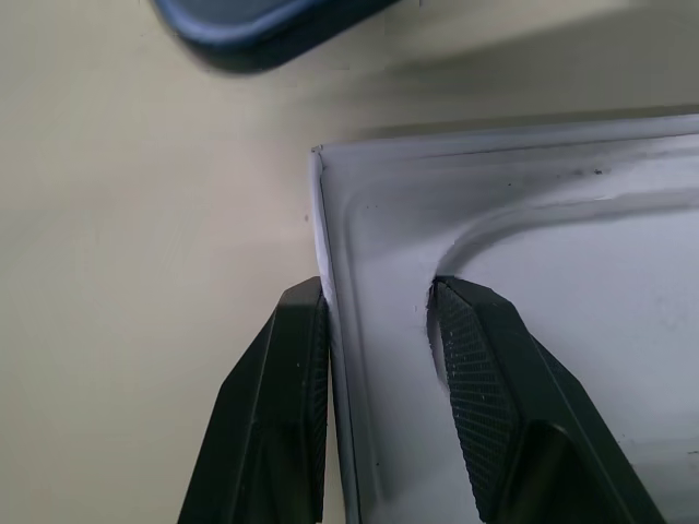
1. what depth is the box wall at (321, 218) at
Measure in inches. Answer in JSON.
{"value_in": 3.8}
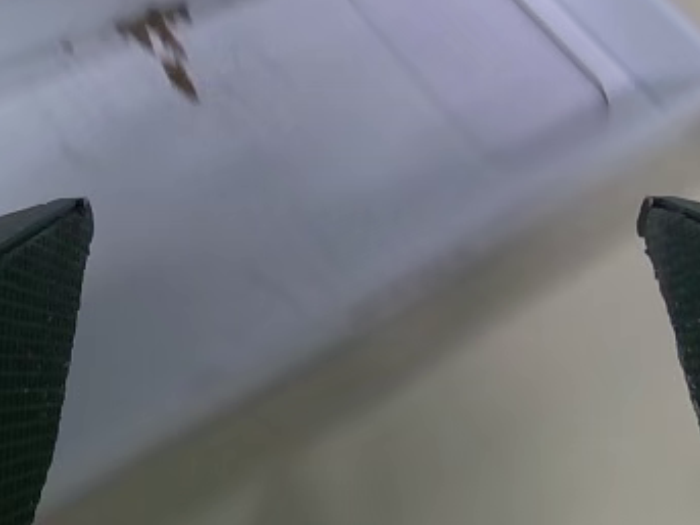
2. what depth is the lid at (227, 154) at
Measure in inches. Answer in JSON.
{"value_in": 7.3}
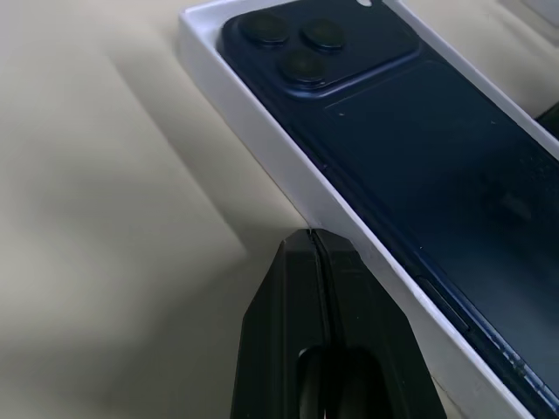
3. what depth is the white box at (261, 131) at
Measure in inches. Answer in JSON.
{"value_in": 4.0}
